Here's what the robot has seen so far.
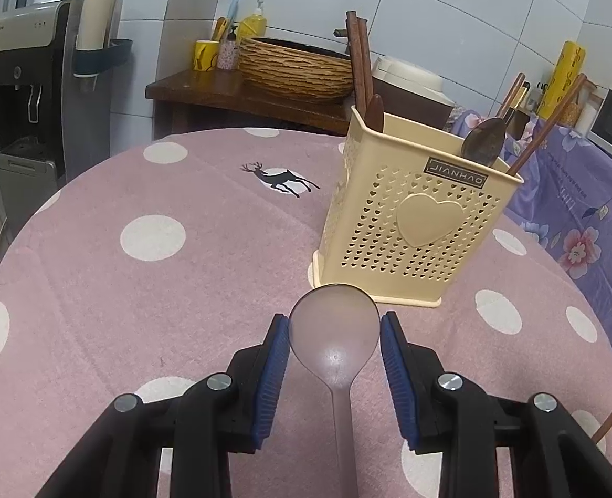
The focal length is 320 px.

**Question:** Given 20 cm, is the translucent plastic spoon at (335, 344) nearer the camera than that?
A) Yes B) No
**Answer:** A

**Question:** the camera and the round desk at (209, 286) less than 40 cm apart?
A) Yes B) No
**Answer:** A

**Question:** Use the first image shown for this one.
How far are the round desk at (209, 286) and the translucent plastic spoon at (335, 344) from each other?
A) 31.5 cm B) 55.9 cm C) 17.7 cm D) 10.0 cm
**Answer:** C

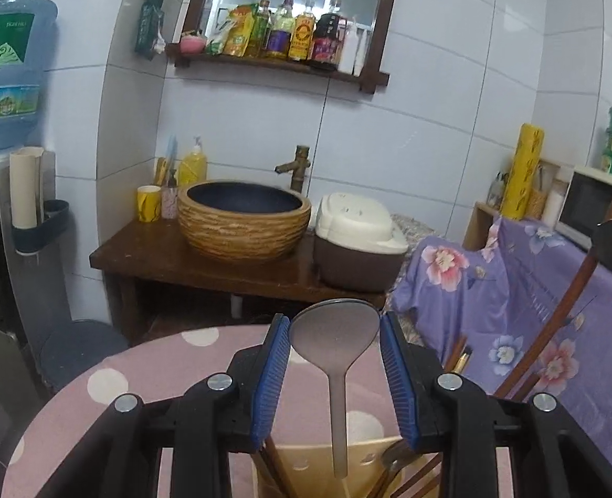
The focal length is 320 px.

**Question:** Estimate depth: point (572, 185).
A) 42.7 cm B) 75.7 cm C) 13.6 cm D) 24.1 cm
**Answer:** B

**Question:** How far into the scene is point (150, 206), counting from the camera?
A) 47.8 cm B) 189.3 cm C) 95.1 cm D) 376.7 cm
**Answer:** C

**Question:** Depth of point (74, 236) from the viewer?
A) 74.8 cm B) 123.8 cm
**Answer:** A

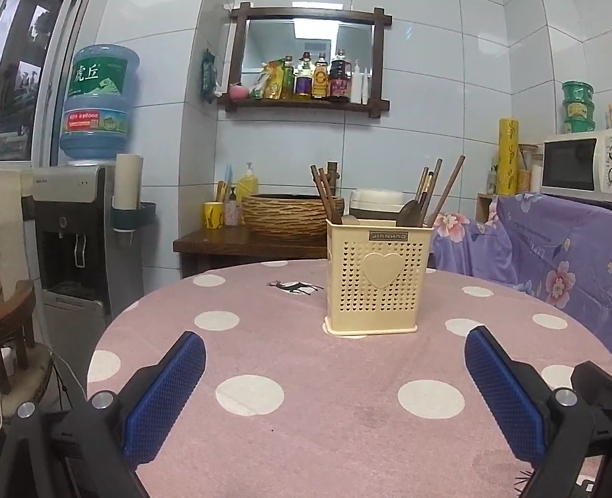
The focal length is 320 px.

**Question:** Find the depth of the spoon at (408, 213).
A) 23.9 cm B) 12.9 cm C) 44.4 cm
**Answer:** C

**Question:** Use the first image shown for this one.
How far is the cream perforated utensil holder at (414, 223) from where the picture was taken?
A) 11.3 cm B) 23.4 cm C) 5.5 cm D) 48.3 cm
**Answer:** B

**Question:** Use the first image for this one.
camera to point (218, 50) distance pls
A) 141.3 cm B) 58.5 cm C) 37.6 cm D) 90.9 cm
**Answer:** D

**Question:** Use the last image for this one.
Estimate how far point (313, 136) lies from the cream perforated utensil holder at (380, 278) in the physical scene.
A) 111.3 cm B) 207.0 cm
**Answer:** A

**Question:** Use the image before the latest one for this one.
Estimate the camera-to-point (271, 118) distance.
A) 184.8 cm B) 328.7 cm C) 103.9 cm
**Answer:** C

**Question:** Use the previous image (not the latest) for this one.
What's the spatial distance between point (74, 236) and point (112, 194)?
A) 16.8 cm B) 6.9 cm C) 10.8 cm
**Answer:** A

